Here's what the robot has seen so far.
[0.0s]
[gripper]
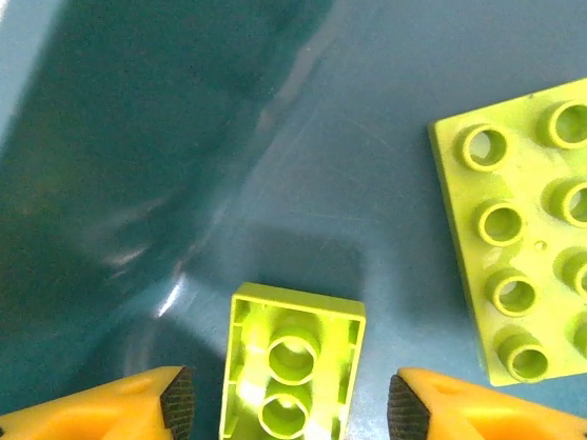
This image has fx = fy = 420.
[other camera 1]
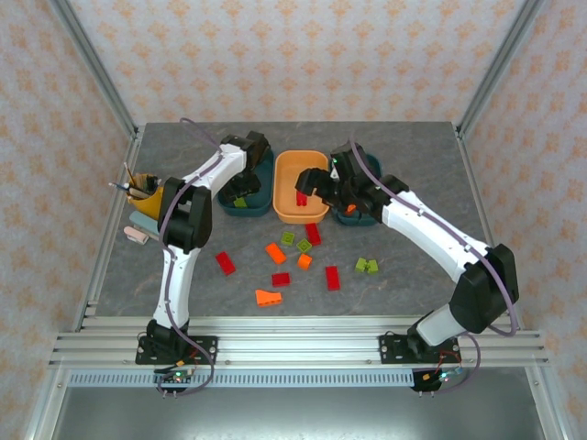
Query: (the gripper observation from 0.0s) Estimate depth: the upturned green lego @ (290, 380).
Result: approximately 9.9 centimeters
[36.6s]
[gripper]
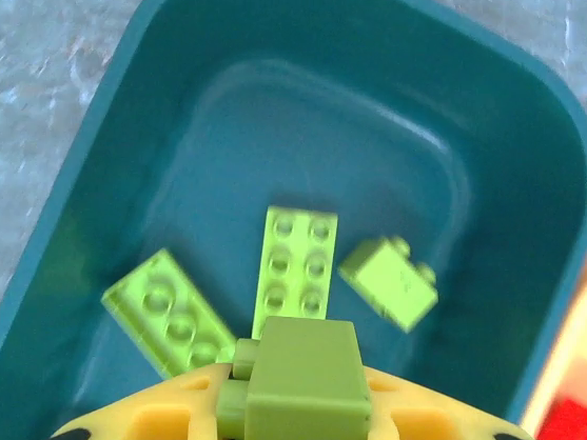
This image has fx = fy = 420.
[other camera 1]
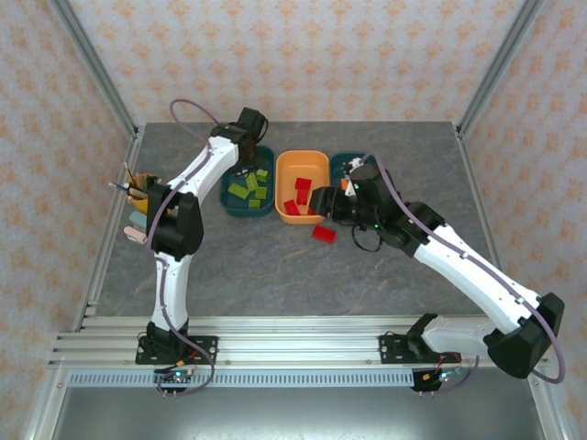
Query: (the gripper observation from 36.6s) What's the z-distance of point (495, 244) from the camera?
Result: approximately 17.6 centimeters
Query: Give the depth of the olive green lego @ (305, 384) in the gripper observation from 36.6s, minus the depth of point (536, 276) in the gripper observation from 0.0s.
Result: -2.3 centimeters
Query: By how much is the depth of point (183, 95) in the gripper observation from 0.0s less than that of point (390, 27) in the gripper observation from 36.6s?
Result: 7.7 centimeters
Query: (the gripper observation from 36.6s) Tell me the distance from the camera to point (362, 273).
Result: approximately 16.3 centimeters
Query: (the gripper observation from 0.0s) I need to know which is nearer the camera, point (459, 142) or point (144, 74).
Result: point (144, 74)
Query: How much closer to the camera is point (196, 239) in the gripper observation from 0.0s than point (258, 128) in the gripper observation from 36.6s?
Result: 8.3 centimeters
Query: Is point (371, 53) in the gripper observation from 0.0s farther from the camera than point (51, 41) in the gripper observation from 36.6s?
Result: no
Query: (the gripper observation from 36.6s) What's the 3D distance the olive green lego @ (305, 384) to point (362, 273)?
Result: approximately 10.0 centimeters
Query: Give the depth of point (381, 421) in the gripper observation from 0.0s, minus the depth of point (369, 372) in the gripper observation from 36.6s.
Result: 2.7 centimeters
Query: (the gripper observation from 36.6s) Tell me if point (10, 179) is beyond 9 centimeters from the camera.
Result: yes
